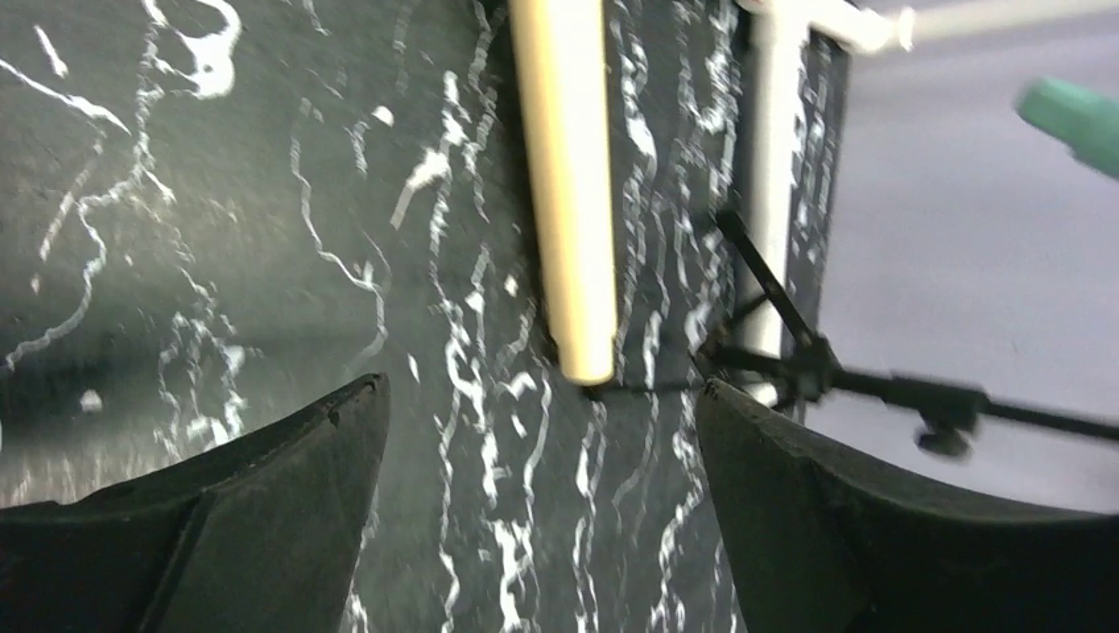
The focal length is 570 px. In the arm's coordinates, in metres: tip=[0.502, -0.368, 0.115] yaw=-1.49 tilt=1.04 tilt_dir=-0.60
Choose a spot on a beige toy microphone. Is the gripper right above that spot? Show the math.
Beige toy microphone: pixel (557, 25)
Where the gripper would land: (362, 345)
Offset right in the image ≈ 0.067 m
Offset up in the image ≈ 0.121 m
Image right, in the arm's axes = (cos(yaw), sin(yaw)) = (cos(-1.49), sin(-1.49)) = (0.081, -0.997)
Image up, in the arm's axes = (-sin(yaw), cos(yaw)) = (0.997, 0.081)
Move = offset right · image right + offset up · image up = 0.067 · (0.081, -0.997) + 0.121 · (0.997, 0.081) = (0.126, -0.057) m
Goal = tip + move = (0.502, -0.368) + (0.126, -0.057) = (0.628, -0.425) m
Distance to move = √(0.126² + (-0.057)²) = 0.138 m
Lined up (within 0.02 m)? 0.138 ≥ 0.02, so no
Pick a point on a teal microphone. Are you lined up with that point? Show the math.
Teal microphone: pixel (1062, 108)
Where the gripper would land: (362, 345)
Offset right in the image ≈ 0.257 m
Offset up in the image ≈ 0.101 m
Image right, in the arm's axes = (cos(yaw), sin(yaw)) = (cos(-1.49), sin(-1.49)) = (0.081, -0.997)
Image up, in the arm's axes = (-sin(yaw), cos(yaw)) = (0.997, 0.081)
Move = offset right · image right + offset up · image up = 0.257 · (0.081, -0.997) + 0.101 · (0.997, 0.081) = (0.122, -0.248) m
Goal = tip + move = (0.502, -0.368) + (0.122, -0.248) = (0.624, -0.616) m
Distance to move = √(0.122² + (-0.248)²) = 0.276 m
Lined up (within 0.02 m)? 0.276 ≥ 0.02, so no
